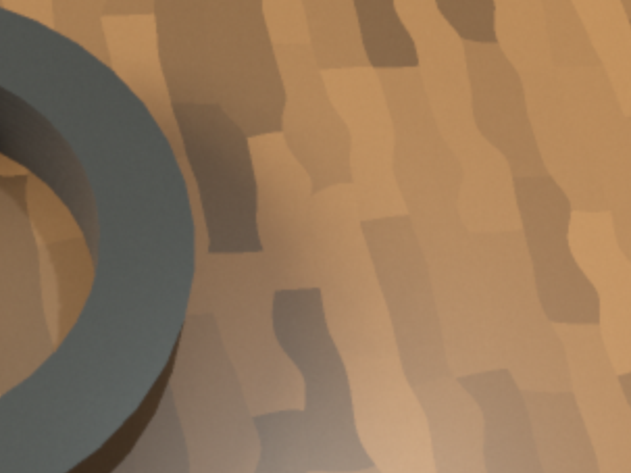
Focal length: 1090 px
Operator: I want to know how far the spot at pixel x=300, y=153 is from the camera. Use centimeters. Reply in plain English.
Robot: Estimated at 24.6 cm.
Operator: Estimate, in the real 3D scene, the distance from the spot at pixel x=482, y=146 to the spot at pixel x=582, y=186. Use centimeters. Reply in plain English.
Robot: ~2.5 cm
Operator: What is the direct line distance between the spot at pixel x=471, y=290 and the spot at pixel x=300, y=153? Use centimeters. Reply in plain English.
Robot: My estimate is 4.8 cm.
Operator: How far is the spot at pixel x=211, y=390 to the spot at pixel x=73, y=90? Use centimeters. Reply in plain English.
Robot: Around 6.4 cm.
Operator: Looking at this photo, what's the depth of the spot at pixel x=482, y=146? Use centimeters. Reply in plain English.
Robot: 25.7 cm.
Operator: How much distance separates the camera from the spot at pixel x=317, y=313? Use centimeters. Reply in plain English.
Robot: 22.7 cm, roughly.
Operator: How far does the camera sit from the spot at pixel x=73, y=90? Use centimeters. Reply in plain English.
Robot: Looks like 21.3 cm.
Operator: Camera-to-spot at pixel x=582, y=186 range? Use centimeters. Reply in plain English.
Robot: About 25.7 cm from the camera.
